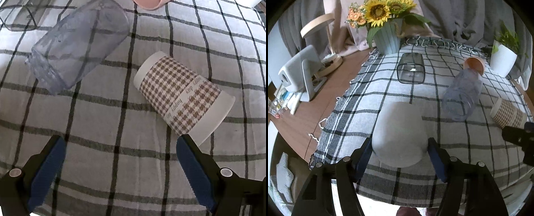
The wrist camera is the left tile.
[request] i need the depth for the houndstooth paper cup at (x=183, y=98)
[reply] 15.1 centimeters
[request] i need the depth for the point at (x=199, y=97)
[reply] 14.6 centimeters
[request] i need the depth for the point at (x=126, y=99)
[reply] 20.6 centimeters
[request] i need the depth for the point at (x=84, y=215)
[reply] 16.2 centimeters
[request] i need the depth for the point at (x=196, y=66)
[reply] 23.0 centimeters
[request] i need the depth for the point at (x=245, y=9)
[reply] 29.2 centimeters
